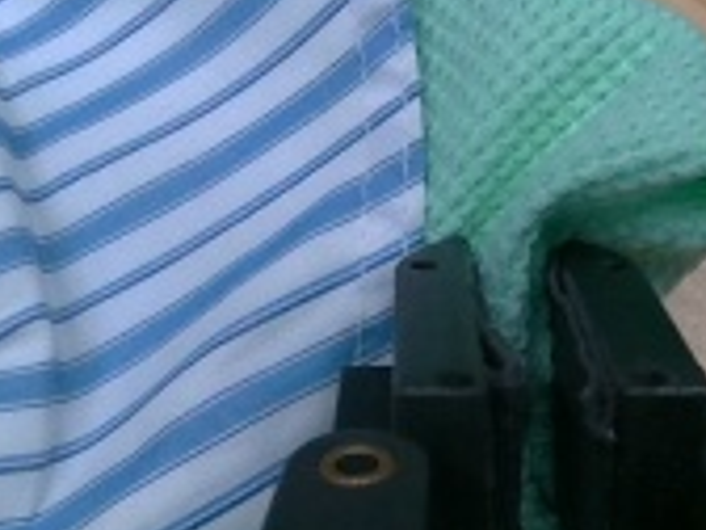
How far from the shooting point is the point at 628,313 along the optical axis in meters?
0.081

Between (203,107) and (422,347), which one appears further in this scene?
(203,107)

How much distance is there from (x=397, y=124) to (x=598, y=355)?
0.043 meters

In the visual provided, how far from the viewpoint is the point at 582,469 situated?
77 mm

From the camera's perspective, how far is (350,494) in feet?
0.215

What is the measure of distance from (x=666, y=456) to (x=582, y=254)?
2.8 centimetres

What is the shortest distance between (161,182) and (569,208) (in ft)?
0.170

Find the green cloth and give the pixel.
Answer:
(594, 128)

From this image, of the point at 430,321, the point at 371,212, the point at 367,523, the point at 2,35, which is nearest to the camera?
the point at 367,523

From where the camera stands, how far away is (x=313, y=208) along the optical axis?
0.108 metres

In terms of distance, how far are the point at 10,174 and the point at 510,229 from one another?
0.202 feet

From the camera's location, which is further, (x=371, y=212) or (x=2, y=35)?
(x=2, y=35)

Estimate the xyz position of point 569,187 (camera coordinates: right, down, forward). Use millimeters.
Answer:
(22, -8, 91)

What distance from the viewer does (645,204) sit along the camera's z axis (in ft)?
0.303

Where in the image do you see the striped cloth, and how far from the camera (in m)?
[69, 65], 0.126 m

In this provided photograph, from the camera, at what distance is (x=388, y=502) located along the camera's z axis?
0.064 m

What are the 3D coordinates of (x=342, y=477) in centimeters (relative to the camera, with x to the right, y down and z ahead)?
(-0.1, 1.6, 7.0)

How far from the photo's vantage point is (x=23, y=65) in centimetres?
12.7

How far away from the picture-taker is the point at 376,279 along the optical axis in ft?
0.333
